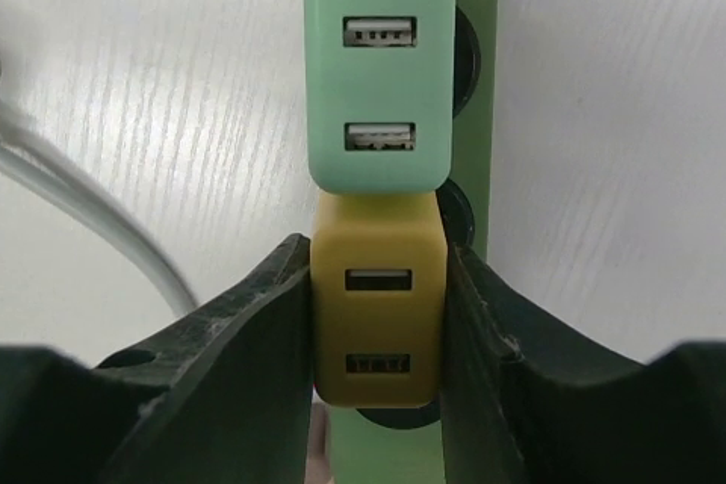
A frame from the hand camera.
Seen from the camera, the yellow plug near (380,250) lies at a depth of 10.8 cm.
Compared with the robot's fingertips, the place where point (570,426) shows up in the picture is lower.
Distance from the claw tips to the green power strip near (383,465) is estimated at 7.8 cm.
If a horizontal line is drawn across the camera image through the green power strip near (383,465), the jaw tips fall above it.
